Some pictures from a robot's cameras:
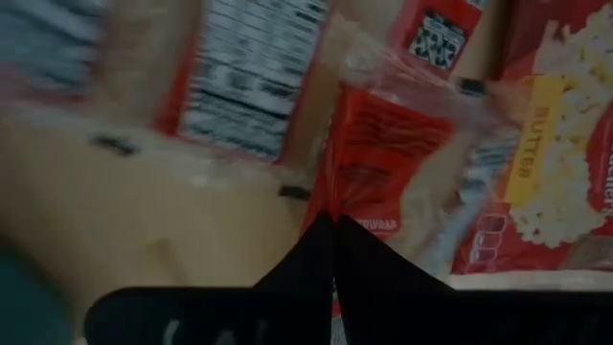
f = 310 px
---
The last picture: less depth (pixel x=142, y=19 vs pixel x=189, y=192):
pixel x=142, y=19
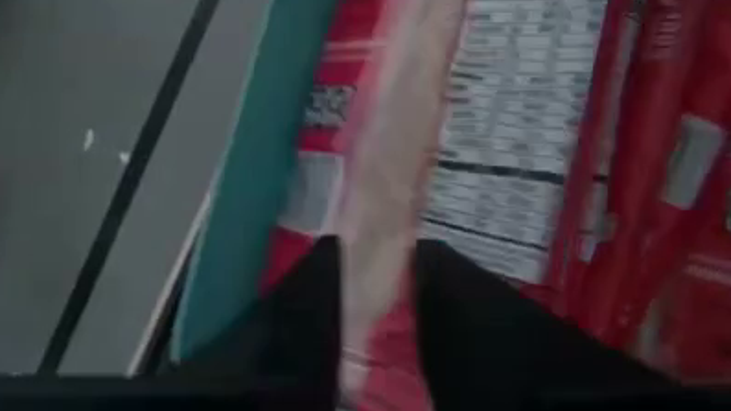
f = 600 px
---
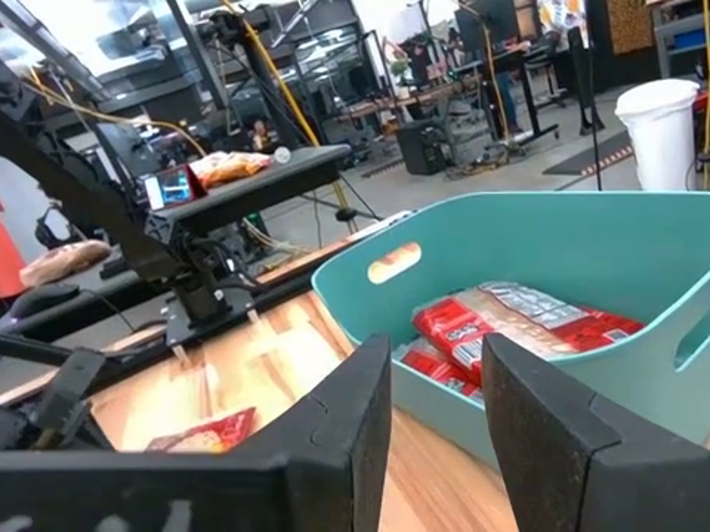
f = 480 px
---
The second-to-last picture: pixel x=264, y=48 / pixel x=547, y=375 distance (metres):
0.154
